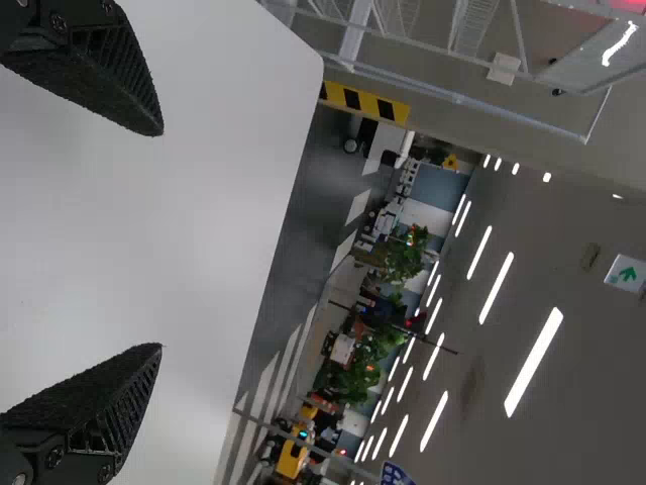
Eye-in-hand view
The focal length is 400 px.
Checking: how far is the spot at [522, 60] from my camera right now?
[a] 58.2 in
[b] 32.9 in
[a]
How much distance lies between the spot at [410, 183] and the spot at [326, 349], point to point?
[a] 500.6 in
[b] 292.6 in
[b]
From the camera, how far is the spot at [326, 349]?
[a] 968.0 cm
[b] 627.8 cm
[a]
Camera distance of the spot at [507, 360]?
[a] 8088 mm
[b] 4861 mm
[b]
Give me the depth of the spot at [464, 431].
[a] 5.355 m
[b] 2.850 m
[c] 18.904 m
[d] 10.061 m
[a]
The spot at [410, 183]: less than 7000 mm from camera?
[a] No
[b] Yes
[a]
